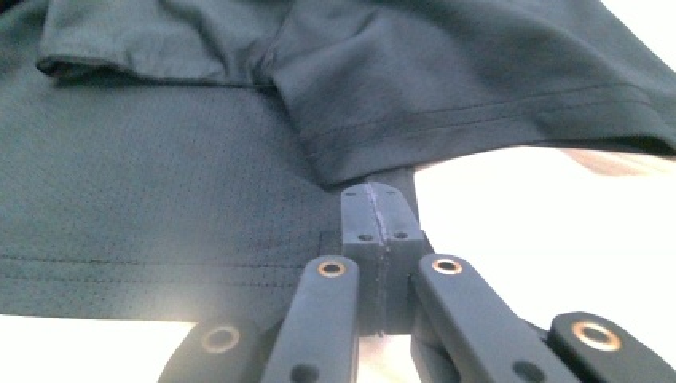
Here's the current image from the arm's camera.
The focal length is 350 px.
Depth to the shirt @ <198, 177>, please. Use millimetres. Number only. 123
Work out how far point <310, 182> is from the camera's viewpoint. Use millimetres. Number only. 125
depth of point <235, 240>
Use millimetres. Number only. 107
Depth estimate for point <85, 27>, please. Use millimetres. Number only. 151
Determine whether point <58, 350> is positioned farther from the camera than point <208, 45>. Nope.
camera to point <389, 99> distance pls
Use millimetres. Number only. 126
